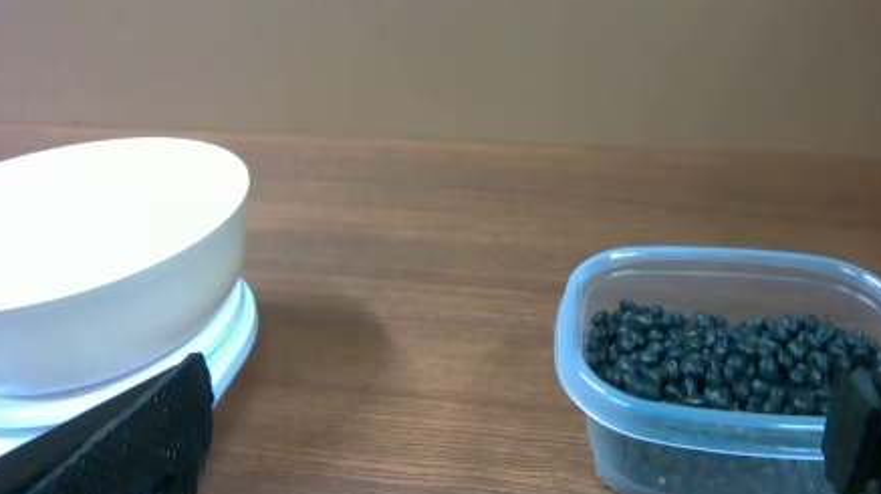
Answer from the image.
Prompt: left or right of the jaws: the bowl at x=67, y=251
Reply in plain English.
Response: Pretty sure it's left.

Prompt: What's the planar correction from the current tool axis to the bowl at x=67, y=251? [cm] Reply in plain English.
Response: The gripper should go 26.9 centimeters to the left and 13.2 centimeters down.

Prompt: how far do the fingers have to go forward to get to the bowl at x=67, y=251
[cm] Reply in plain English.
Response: Estimated 24.5 centimeters.

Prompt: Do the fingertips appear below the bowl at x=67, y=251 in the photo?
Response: Yes.

